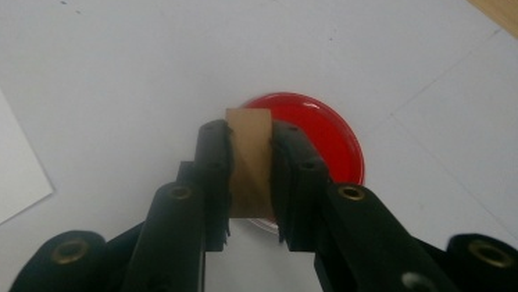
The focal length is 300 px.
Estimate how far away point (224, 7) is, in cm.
21.8
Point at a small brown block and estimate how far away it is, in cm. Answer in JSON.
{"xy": [249, 160], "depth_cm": 10.0}
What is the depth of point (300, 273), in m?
0.150
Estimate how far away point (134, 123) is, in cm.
17.2
